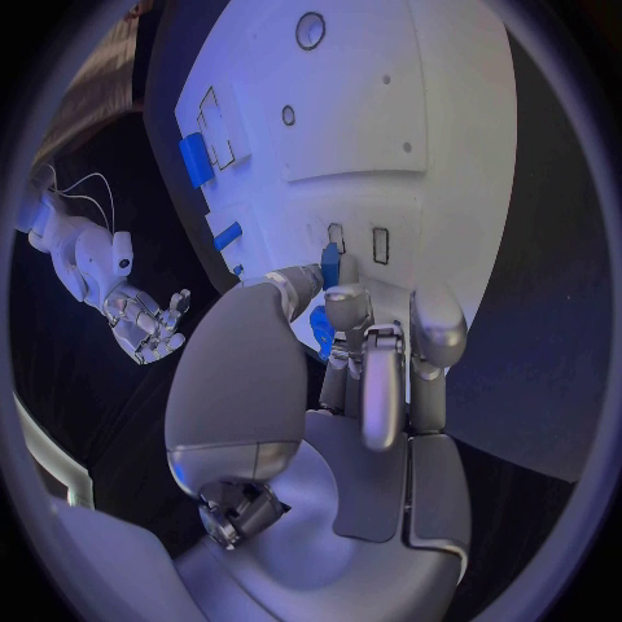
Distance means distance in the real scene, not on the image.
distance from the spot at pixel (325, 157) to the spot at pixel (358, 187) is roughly 28 millimetres
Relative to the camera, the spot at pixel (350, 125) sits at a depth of 82 millimetres.
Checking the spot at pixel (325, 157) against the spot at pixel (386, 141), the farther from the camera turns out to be the spot at pixel (325, 157).
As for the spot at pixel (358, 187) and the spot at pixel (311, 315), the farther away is the spot at pixel (311, 315).
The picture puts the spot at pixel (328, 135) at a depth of 93 millimetres.
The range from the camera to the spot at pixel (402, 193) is 94 millimetres.
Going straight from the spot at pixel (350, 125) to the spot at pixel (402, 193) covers 46 millimetres.
